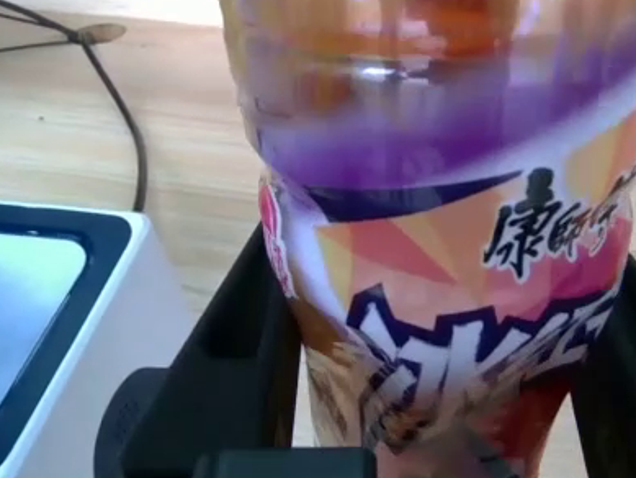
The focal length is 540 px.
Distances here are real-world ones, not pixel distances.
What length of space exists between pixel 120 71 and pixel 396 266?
41.6cm

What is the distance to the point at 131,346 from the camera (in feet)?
0.605

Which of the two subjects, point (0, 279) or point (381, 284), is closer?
point (381, 284)

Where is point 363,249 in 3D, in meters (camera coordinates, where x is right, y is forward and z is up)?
(0.006, 0.071, -0.001)

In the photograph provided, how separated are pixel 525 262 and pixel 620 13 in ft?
0.104

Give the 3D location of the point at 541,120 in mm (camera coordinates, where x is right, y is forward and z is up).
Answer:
(25, 58, 13)

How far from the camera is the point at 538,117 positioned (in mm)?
57

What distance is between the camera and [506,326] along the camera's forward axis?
0.239 ft

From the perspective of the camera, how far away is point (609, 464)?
0.257ft

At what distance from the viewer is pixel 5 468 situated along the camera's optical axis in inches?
5.54

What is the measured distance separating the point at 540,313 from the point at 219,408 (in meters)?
0.046

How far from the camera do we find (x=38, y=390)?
15.4cm

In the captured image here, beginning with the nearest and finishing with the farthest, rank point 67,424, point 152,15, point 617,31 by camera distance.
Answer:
point 617,31
point 67,424
point 152,15

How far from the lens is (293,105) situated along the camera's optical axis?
6.5 cm

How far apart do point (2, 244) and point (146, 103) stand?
221 mm

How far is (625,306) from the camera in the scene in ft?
0.280

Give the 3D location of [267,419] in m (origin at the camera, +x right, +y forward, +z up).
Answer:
(-0.007, 0.077, -0.025)

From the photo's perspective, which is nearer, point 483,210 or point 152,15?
point 483,210

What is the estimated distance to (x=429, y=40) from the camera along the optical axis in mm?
54

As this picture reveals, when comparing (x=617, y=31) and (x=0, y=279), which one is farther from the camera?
(x=0, y=279)

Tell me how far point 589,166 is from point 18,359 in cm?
16.0

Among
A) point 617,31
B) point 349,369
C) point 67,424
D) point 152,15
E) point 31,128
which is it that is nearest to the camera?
point 617,31

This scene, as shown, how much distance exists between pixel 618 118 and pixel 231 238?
23.6 cm
